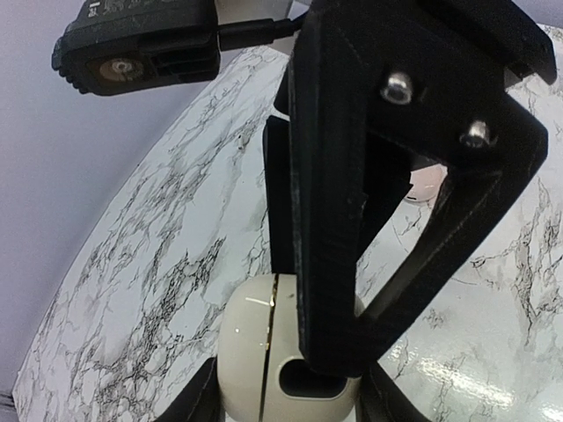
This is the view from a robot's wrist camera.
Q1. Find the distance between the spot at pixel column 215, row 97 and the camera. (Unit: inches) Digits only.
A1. 21

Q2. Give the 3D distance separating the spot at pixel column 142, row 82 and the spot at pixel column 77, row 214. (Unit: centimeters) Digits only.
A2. 54

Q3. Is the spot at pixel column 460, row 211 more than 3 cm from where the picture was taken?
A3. Yes.

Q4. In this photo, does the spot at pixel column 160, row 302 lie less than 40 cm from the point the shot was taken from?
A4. Yes.

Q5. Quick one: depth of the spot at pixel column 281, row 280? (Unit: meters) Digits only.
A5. 0.09

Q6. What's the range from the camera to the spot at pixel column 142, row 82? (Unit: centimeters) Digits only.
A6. 9

